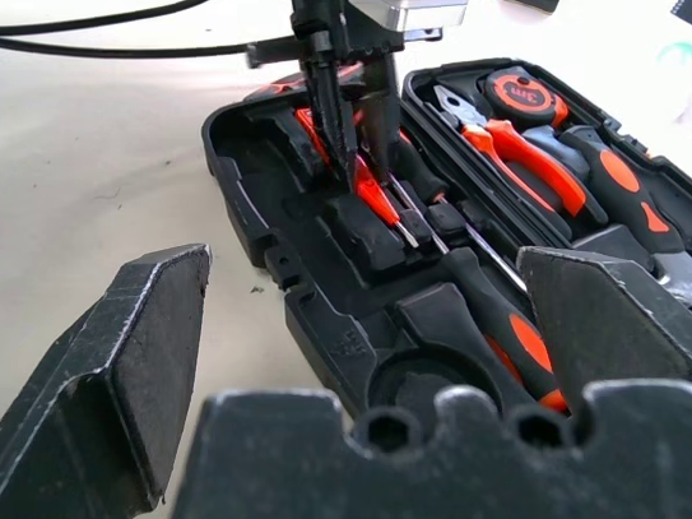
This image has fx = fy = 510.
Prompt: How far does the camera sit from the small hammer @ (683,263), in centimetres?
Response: About 28.2 centimetres

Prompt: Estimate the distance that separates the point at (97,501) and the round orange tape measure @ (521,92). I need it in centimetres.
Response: About 38.4 centimetres

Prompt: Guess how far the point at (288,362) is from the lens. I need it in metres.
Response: About 0.228 metres

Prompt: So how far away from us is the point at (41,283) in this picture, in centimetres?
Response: About 23.5 centimetres

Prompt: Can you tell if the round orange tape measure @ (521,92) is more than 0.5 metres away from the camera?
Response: No

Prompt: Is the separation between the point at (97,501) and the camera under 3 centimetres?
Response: No

